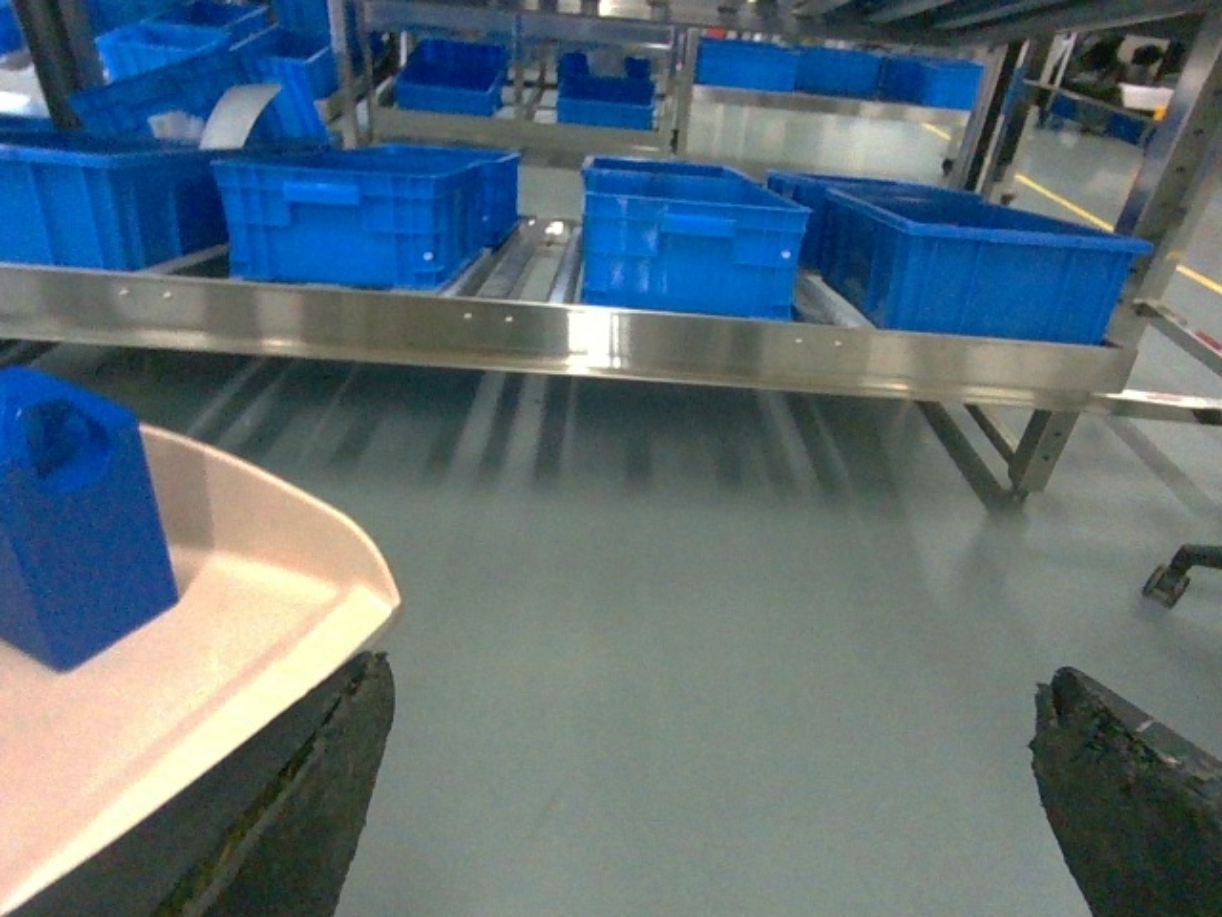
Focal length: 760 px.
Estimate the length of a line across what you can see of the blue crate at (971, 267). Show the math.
Actual size: about 50.0 cm
Opposite edges: (826, 255), (1123, 280)
Apparent size = sqrt((1123 - 826)^2 + (280 - 255)^2) = 298 px
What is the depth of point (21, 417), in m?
0.224
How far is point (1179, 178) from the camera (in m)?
1.117
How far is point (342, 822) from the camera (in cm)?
8.9
